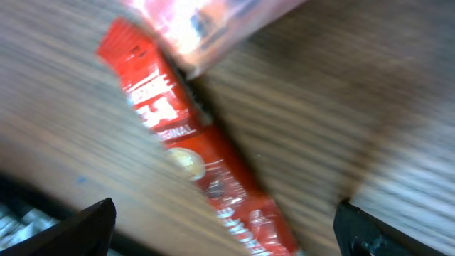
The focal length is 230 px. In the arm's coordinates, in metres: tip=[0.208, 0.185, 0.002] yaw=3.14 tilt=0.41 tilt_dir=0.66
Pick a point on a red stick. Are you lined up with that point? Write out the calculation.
Red stick: pixel (192, 160)
Spot straight below the gripper: (228, 203)
Gap right in the picture ≈ -0.015 m
Gap up in the picture ≈ 0.021 m
Picture right, in the arm's axes = (cos(yaw), sin(yaw)) = (cos(3.14), sin(3.14)) = (-1.000, 0.002)
Picture up, in the arm's axes = (-sin(yaw), cos(yaw)) = (-0.002, -1.000)
Move = gap right × picture right + gap up × picture up = -0.015 × (-1.000, 0.002) + 0.021 × (-0.002, -1.000) = (0.015, -0.021) m
Goal = tip + move = (0.208, 0.185) + (0.015, -0.021) = (0.223, 0.164) m
Length of the move = √(0.015² + (-0.021)²) = 0.026 m
Lined up (within 0.02 m)? 0.026 ≥ 0.02, so no
